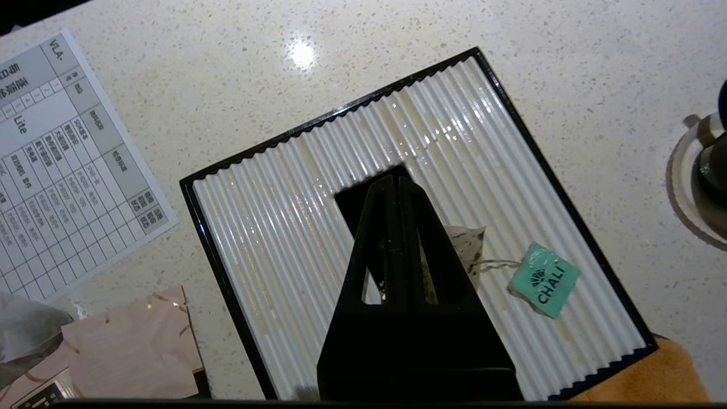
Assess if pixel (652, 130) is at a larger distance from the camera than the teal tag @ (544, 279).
yes

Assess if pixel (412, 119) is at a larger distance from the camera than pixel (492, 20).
no

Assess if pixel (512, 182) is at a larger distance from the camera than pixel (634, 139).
no

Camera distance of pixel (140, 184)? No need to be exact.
about 12 inches

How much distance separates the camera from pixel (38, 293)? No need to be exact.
about 11 inches

